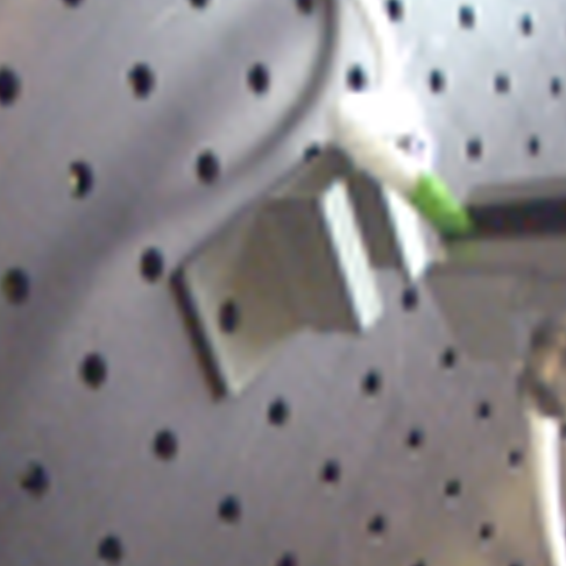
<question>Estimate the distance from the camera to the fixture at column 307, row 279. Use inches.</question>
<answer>7.7 in</answer>
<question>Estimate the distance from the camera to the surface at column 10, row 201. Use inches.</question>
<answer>6.4 in</answer>
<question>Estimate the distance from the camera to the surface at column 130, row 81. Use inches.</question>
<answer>7.3 in</answer>
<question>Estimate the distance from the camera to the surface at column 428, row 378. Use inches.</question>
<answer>9.5 in</answer>
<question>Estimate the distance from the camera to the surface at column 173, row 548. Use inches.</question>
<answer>7.5 in</answer>
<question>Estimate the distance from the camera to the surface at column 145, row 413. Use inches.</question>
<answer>7.3 in</answer>
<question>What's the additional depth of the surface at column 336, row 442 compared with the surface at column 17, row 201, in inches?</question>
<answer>2.2 in</answer>
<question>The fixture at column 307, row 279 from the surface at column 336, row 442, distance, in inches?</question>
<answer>1.8 in</answer>
